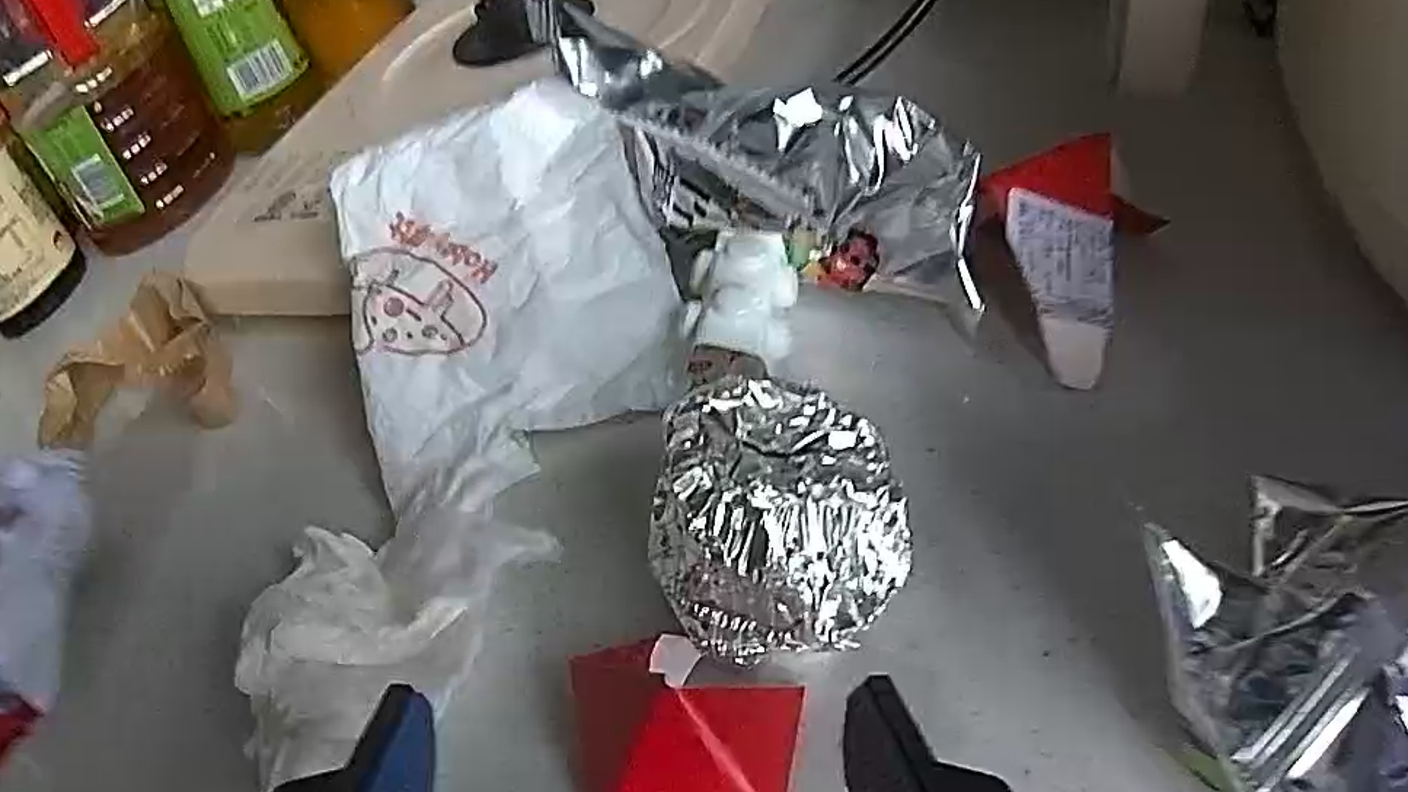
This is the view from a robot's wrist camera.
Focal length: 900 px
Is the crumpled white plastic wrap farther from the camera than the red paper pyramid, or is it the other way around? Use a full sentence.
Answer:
In terms of distance to the camera, between the crumpled white plastic wrap and the red paper pyramid the larger belongs to the crumpled white plastic wrap.
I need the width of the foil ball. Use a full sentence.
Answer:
The foil ball measures 4.4 centimeters across.
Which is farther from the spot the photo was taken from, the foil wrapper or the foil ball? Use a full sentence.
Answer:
Between the foil wrapper and the foil ball, the greater distance from the camera belongs to the foil ball.
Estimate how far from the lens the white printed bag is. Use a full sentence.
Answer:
From the lens, the white printed bag is about 20.8 centimeters away.
